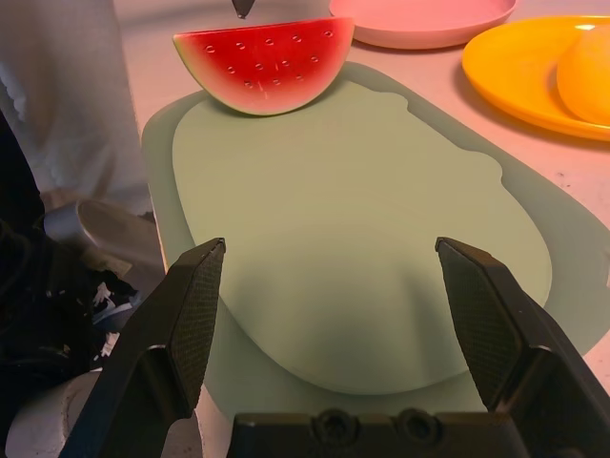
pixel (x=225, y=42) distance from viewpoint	27.2 cm
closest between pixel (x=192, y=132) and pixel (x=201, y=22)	pixel (x=192, y=132)
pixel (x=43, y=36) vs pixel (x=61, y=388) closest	pixel (x=61, y=388)
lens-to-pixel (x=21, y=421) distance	31.6 cm
